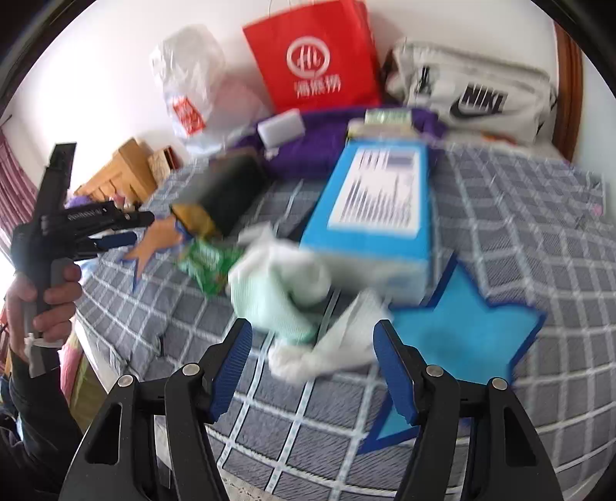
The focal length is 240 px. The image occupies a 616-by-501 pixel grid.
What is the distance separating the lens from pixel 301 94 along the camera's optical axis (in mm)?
395

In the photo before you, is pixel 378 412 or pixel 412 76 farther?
pixel 412 76

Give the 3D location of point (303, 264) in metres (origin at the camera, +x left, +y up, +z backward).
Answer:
(0.006, -0.001, -0.150)

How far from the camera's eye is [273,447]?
12.8 centimetres

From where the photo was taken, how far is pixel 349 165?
20.7 cm

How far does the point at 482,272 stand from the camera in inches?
6.59

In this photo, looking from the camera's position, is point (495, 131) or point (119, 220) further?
point (495, 131)

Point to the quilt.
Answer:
(520, 239)

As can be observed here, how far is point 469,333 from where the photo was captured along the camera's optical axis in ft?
0.459

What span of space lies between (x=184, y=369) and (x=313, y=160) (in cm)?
27.1

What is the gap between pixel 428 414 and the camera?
0.054 meters

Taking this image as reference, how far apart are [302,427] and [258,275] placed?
11.7cm

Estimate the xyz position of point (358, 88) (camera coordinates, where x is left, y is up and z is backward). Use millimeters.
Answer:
(-85, 324, -352)

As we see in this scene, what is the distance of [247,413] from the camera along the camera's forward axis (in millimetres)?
149

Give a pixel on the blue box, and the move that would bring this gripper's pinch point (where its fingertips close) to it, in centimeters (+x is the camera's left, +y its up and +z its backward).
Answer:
[374, 216], offset (-4.1, 6.8, -3.0)

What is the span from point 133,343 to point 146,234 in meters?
0.228

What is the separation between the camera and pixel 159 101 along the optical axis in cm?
56.5

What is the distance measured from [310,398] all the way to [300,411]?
0.012m

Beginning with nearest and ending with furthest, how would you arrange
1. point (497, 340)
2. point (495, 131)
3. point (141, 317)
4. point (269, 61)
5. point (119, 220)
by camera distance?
point (497, 340) < point (119, 220) < point (141, 317) < point (495, 131) < point (269, 61)
